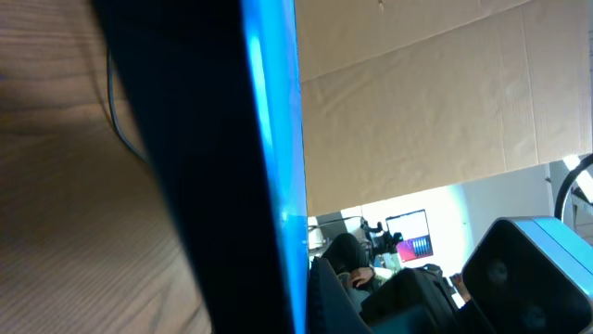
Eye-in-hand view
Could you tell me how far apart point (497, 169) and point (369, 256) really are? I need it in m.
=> Approximately 1.479 meters.
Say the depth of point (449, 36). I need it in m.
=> Depth: 0.724 meters.
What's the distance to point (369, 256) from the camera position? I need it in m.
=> It's roughly 2.150 meters from the lens.
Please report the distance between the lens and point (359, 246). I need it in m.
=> The camera is 2.094 meters from point (359, 246).
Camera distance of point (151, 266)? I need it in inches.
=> 12.4 inches, roughly.
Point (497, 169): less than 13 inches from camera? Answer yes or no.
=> no
